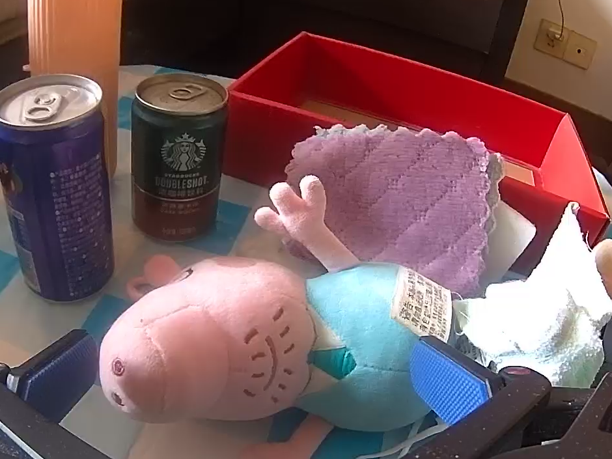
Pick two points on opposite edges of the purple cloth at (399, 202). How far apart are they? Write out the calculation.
Physical span ≈ 12.0 cm
Edges: (287, 179), (491, 221)
Span in the image = √((491 − 287)² + (221 − 179)²) = 208 px
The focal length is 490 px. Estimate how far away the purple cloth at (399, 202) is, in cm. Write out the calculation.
Depth = focal length × physical span ÷ span in the image = 490 × 12.0 ÷ 208 = 28.3 cm
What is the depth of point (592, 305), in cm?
15.8
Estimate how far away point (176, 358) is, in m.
0.15
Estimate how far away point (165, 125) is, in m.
0.24
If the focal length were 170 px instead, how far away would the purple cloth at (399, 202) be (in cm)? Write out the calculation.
Depth = focal length × physical span ÷ span in the image = 170 × 12.0 ÷ 208 = 9.8 cm
